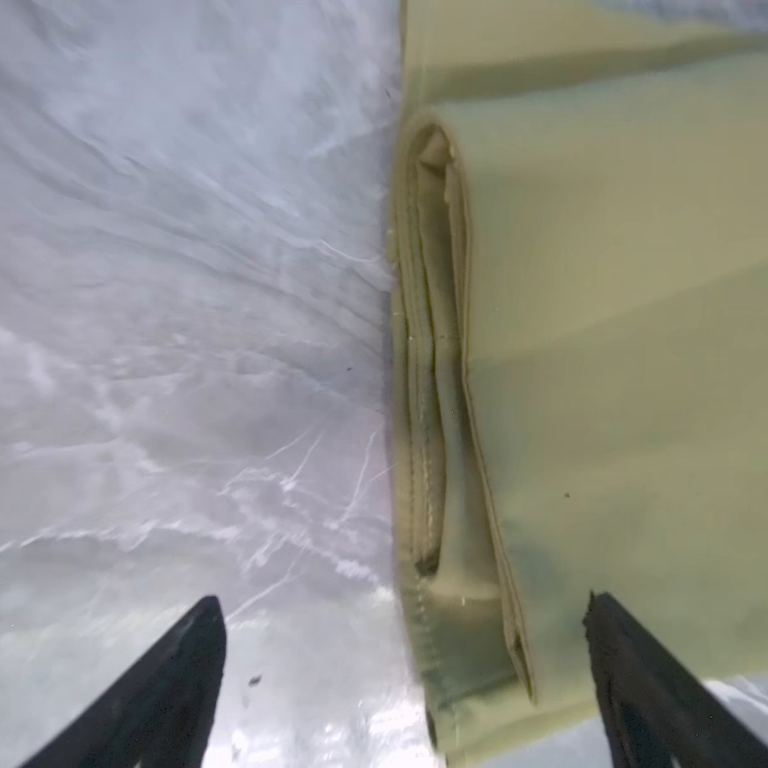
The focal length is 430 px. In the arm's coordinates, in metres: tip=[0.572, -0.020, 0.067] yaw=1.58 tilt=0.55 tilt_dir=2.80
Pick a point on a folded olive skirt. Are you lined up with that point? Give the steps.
Folded olive skirt: at (671, 365)
Where the gripper would land: (378, 544)
Offset right in the image: about 0.093 m
Offset up in the image: about 0.056 m
Image right, in the arm's axes = (cos(yaw), sin(yaw)) = (cos(1.58), sin(1.58)) = (-0.009, 1.000)
Image up, in the arm's axes = (-sin(yaw), cos(yaw)) = (-1.000, -0.009)
Move = offset right * image right + offset up * image up = 0.093 * (-0.009, 1.000) + 0.056 * (-1.000, -0.009) = (-0.057, 0.092) m
New position = tip + move = (0.572, -0.020) + (-0.057, 0.092) = (0.515, 0.072) m
Length of the move = sqrt((-0.057)^2 + 0.092^2) = 0.108 m
Lined up (within 0.02 m)? 0.108 >= 0.02, so no
